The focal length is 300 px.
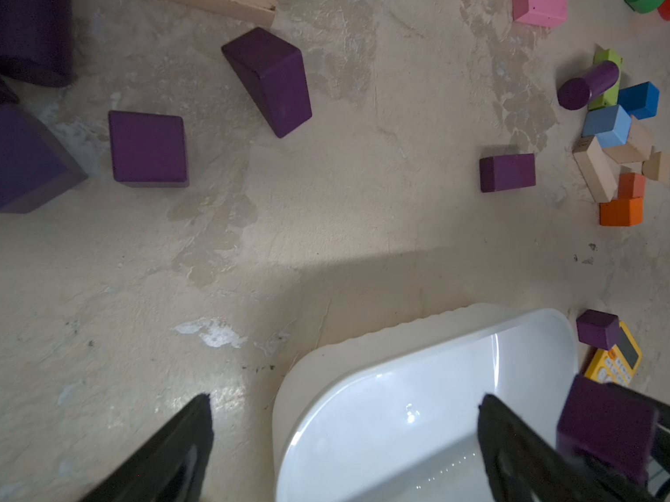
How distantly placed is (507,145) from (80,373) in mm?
357

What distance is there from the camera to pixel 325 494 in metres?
0.22

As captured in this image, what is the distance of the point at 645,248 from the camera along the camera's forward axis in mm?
411

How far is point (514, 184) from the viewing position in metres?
0.26

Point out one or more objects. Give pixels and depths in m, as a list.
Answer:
- small purple cube (597,328): 0.326 m
- purple wedge (273,81): 0.161 m

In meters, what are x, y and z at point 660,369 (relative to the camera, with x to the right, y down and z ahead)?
(0.523, 0.177, 0.459)

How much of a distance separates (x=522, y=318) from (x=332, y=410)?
5.84 inches

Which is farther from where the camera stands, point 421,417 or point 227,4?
point 421,417

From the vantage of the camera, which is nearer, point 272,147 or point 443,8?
point 272,147

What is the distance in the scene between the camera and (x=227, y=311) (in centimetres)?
18.8

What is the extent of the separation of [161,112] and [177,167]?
0.04m

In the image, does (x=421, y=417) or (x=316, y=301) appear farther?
(x=421, y=417)

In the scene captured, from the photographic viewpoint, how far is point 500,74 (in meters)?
0.27

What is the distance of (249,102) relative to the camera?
182mm

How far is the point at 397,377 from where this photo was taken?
242mm

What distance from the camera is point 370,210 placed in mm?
222

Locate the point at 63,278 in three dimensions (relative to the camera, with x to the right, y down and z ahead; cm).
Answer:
(-13.6, 1.3, 15.5)

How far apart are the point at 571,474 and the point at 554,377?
23.4cm
